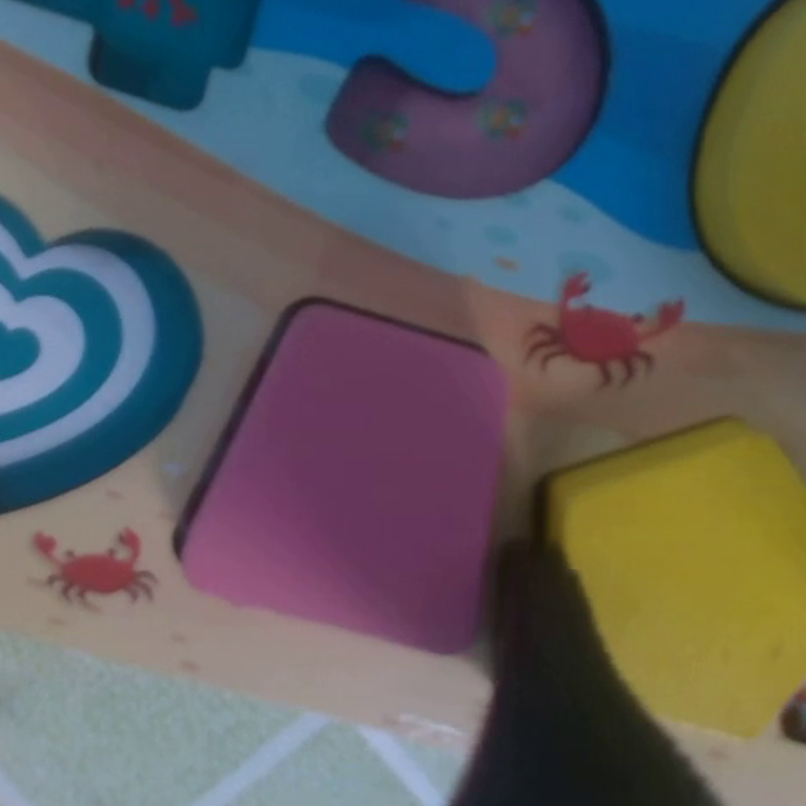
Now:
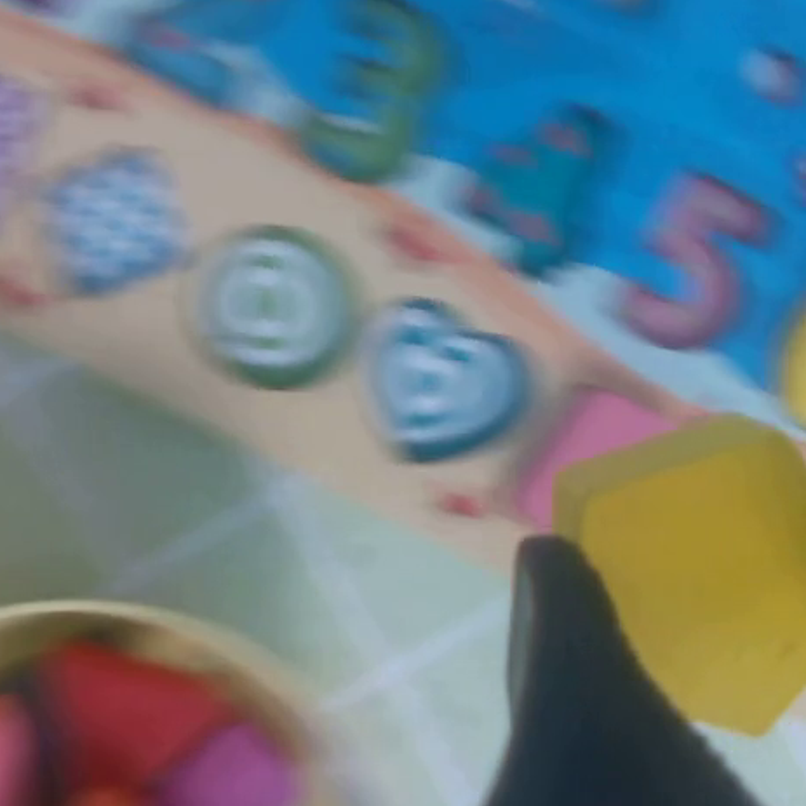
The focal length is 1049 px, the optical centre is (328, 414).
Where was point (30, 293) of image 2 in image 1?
out of view
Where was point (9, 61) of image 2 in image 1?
out of view
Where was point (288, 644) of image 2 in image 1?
out of view
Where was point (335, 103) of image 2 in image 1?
out of view
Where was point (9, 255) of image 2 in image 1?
out of view
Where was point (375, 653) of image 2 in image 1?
out of view
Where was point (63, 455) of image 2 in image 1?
out of view
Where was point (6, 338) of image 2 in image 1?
out of view
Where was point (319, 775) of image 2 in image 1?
out of view
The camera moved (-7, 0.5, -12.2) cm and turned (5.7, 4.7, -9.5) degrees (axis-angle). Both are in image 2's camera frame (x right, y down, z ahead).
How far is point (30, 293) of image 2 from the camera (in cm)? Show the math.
In image 1: out of view, so can't triangulate
Depth by eye: about 23.3 cm
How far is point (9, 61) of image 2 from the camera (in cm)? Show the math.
In image 1: out of view, so can't triangulate
Depth by eye: about 23.1 cm
